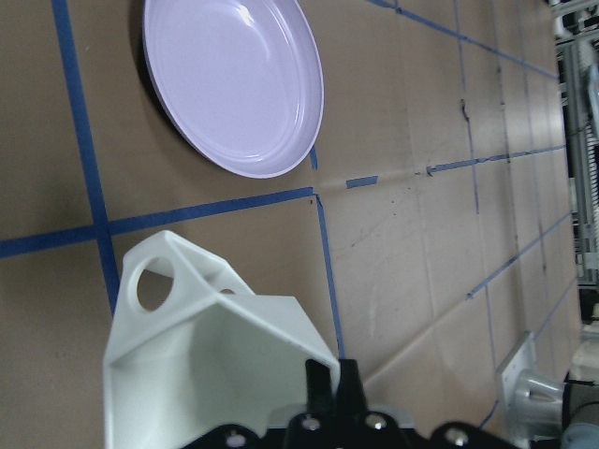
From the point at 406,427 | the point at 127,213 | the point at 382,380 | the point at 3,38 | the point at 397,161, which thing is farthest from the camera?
the point at 397,161

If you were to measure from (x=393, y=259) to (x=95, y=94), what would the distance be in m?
0.41

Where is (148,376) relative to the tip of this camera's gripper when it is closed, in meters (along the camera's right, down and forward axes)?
(-0.076, 0.005, 0.020)

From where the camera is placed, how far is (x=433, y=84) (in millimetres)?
687

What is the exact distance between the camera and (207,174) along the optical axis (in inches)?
14.28

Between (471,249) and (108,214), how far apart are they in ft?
2.12

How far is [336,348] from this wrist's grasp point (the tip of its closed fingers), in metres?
0.33

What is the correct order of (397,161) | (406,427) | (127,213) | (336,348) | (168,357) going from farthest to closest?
(397,161) > (336,348) > (127,213) > (168,357) > (406,427)

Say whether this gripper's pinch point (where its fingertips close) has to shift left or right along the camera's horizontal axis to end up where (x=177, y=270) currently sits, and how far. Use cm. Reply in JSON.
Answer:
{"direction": "left", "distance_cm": 6.8}

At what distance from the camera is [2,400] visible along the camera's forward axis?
0.25 meters

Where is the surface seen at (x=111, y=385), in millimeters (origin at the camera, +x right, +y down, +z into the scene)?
(-73, 61, 164)

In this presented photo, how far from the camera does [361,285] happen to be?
521mm

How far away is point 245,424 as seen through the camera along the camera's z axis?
0.643 ft

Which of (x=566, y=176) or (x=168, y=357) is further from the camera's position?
(x=566, y=176)

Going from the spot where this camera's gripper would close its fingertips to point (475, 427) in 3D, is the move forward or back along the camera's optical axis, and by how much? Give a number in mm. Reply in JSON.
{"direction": "back", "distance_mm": 52}

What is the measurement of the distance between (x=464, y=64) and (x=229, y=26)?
0.55 m

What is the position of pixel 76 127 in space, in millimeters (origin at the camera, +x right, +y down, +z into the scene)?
(-151, -64, 287)

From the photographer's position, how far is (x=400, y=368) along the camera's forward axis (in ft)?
1.90

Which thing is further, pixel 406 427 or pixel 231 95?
pixel 231 95

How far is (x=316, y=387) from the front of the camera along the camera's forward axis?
13.5 cm

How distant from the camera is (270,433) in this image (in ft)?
0.38

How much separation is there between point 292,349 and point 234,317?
0.093 feet

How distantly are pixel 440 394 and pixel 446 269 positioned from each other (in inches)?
7.54

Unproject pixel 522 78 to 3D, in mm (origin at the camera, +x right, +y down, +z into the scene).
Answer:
(526, -350, 1037)

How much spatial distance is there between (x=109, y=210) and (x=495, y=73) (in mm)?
856

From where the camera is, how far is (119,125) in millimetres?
308

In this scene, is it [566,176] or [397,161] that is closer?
[397,161]
